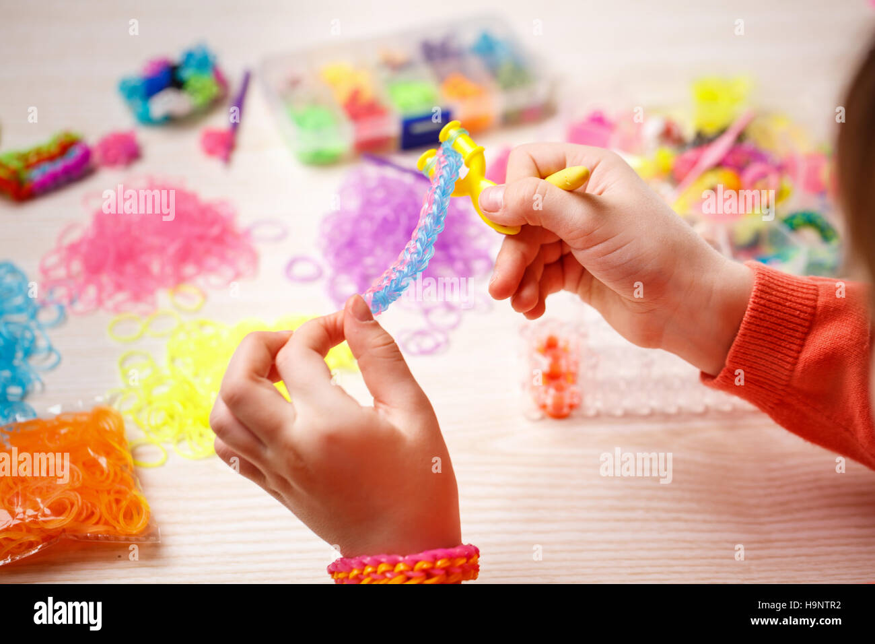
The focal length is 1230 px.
In the depth comparison of the pile of pink rubber bands near [146, 248] and the blue rubber band bundle near [420, 232], the closer one is the blue rubber band bundle.
Seen from the camera, the pile of yellow rubber bands near [186, 378] lies at a depth of 0.522 metres.
The longest measurement of the pile of pink rubber bands near [146, 248] is around 0.097 metres.
The estimate for the length of the blue rubber band bundle near [420, 232] is 0.070 metres.
